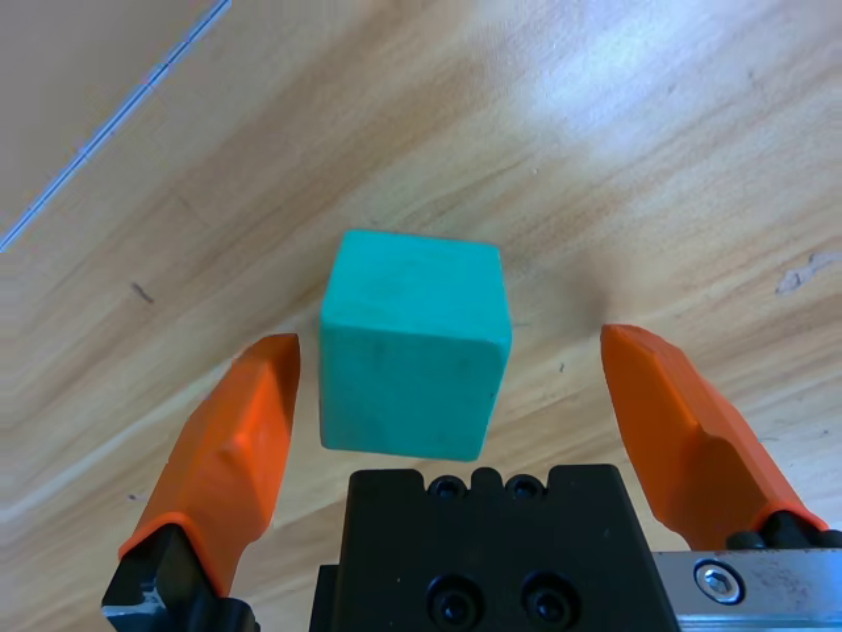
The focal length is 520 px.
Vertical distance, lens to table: 123 millimeters.
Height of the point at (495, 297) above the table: 25 millimeters.
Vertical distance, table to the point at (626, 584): 93 millimeters.
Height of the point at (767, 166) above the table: 0 millimeters.
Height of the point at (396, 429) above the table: 41 millimeters.
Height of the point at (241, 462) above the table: 61 millimeters.
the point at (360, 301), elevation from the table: 32 millimeters.
